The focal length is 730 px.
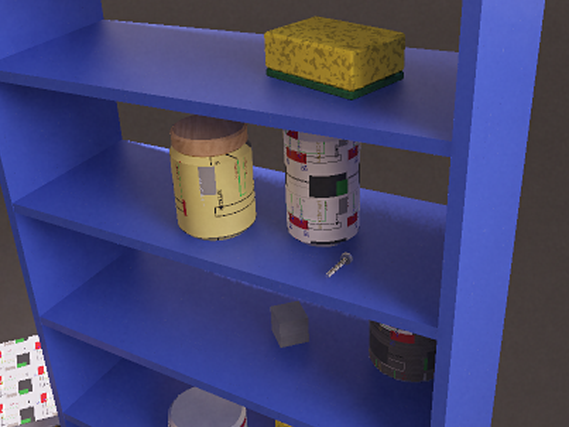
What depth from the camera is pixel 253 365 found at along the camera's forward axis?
68.9cm

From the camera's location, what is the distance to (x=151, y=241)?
623 millimetres

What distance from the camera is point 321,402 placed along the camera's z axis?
64.5 cm

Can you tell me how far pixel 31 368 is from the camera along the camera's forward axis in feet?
3.586

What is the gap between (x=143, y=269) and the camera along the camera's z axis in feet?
2.748

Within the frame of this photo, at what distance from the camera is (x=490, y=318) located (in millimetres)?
622

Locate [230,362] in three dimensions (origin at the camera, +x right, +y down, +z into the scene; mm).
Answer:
(-52, 142, 693)

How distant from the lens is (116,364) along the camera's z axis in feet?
2.964

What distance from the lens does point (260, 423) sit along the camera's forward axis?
0.813 meters

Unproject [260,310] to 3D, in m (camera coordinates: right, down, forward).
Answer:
(-0.026, 0.101, 0.763)

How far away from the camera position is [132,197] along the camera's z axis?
69.7cm

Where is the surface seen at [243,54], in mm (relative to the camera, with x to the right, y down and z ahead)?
(-36, -136, 618)
